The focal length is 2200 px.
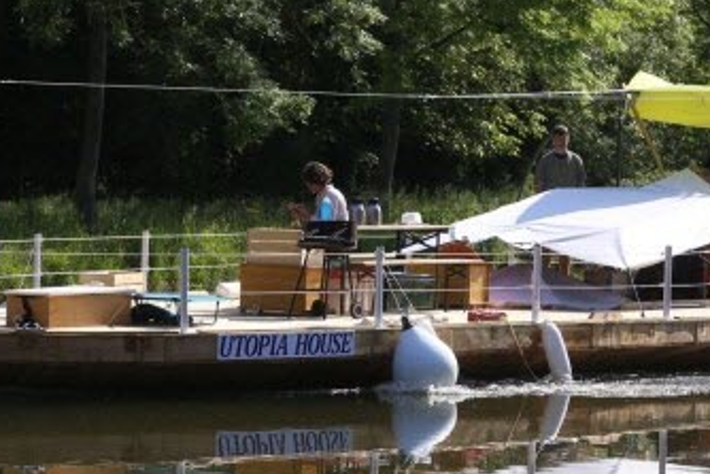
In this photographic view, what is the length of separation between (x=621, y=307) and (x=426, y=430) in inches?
204

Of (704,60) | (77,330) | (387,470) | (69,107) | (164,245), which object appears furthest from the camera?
(704,60)

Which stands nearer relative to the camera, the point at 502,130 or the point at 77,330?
the point at 77,330

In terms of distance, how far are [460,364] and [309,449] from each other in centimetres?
416

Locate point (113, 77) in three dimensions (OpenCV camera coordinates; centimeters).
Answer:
(-418, -276, 3845)

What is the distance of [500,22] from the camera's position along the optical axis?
39.2 metres

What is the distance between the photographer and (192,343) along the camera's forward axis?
20594 millimetres

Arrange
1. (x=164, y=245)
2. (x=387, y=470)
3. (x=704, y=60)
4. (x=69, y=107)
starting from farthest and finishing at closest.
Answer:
(x=704, y=60)
(x=69, y=107)
(x=164, y=245)
(x=387, y=470)

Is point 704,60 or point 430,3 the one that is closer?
point 430,3

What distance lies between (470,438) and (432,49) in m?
20.2

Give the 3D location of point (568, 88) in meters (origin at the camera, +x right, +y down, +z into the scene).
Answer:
(4.05, -2.82, 41.84)

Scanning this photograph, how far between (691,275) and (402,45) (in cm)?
1358

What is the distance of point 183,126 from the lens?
38.8 meters

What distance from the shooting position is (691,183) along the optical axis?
2498cm

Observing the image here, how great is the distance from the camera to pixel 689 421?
68.9 feet

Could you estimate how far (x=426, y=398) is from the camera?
2155 centimetres

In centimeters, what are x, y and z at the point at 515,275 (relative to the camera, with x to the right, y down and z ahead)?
(184, 44, 2530)

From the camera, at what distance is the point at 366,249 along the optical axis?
3125 cm

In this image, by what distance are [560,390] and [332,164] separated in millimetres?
20528

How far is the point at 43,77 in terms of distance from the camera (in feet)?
123

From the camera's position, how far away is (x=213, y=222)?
3497 cm

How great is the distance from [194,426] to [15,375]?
6.36 feet

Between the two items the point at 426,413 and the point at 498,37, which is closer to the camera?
the point at 426,413
